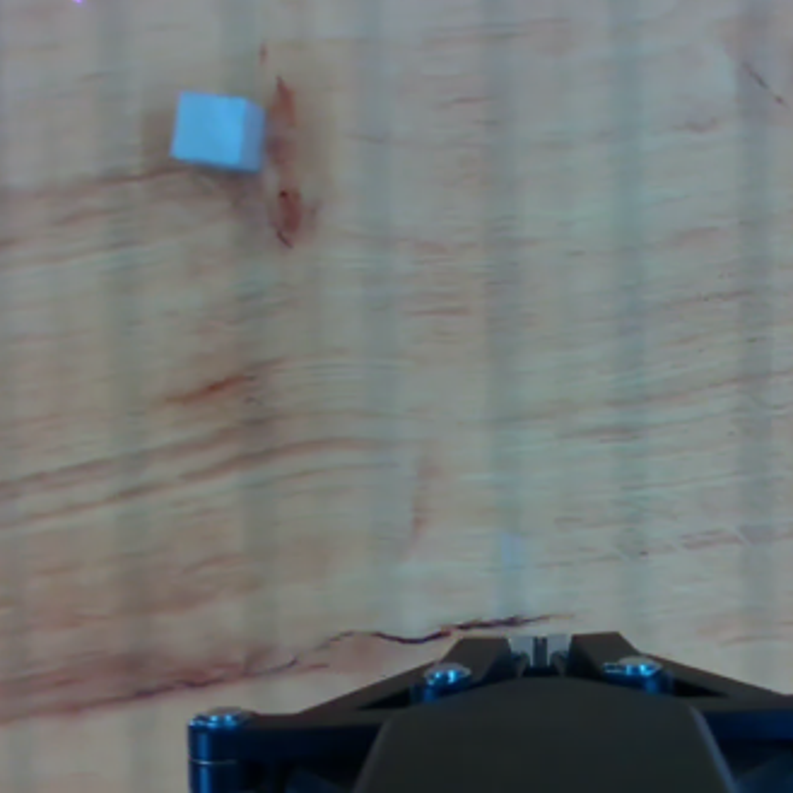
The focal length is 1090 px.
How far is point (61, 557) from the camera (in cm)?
35.2
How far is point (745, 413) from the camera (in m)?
0.349
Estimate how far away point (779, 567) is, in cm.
35.3
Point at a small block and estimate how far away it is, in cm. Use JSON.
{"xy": [215, 141], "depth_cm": 32.6}
